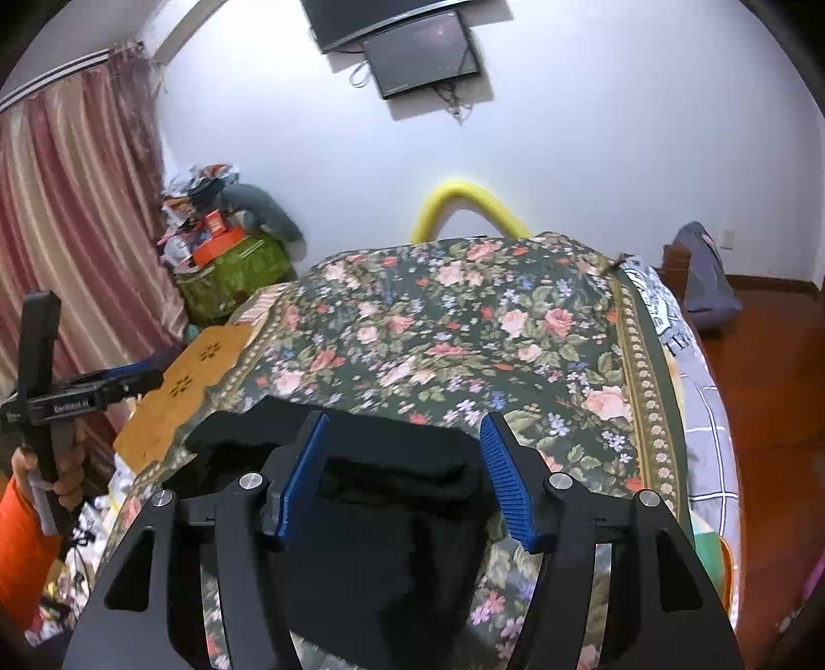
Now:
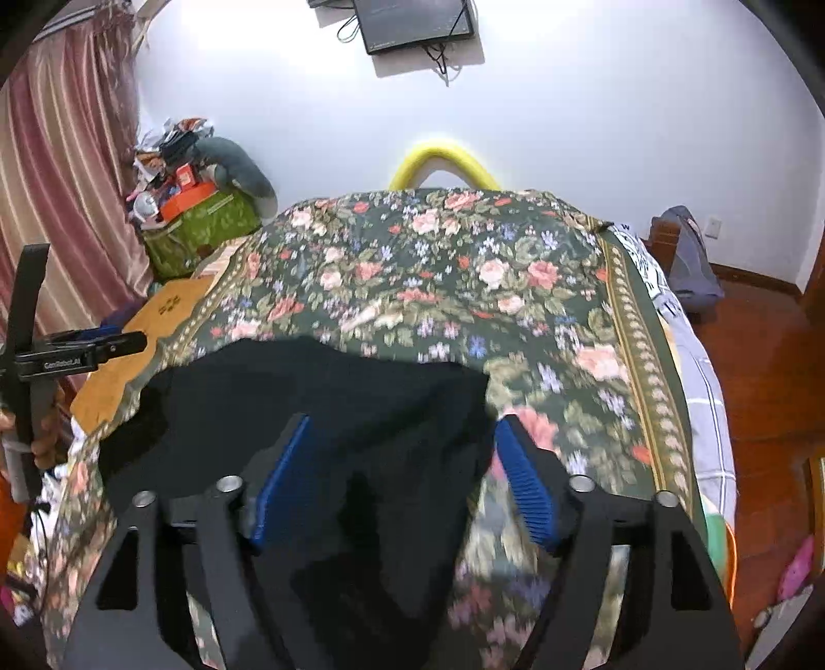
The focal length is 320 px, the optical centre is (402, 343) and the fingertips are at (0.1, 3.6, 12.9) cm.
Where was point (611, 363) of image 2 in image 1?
[616, 403]
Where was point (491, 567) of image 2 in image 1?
[505, 579]
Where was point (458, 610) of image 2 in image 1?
[479, 612]
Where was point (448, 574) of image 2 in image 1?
[470, 585]
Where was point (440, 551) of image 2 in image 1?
[465, 566]
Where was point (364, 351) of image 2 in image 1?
[403, 407]
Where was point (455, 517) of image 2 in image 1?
[474, 537]
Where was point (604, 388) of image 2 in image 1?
[607, 428]
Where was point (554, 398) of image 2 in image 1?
[560, 442]
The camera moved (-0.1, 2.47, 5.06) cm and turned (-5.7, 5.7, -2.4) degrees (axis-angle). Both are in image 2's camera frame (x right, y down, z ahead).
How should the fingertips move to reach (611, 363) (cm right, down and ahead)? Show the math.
Same point in image 1: (616, 403)
Lens distortion: too large to triangulate
Estimated depth ≈ 25.3 cm
Right of the camera ≈ 19.6 cm
Down from the camera ≈ 1.9 cm
Offset = (right, down, depth) − fingertips = (19.6, 1.9, 25.3) − (0.1, 3.6, 12.9) = (19.5, -1.7, 12.4) cm
Between the fingers? no
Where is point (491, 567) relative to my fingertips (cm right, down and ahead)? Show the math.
Same point in image 1: (505, 579)
Lens distortion: too large to triangulate
Estimated depth ≈ 13.6 cm
Right of the camera ≈ 4.8 cm
Down from the camera ≈ 12.1 cm
Offset = (right, down, depth) − fingertips = (4.8, 12.1, 13.6) − (0.1, 3.6, 12.9) = (4.7, 8.5, 0.7) cm
Between the fingers? no
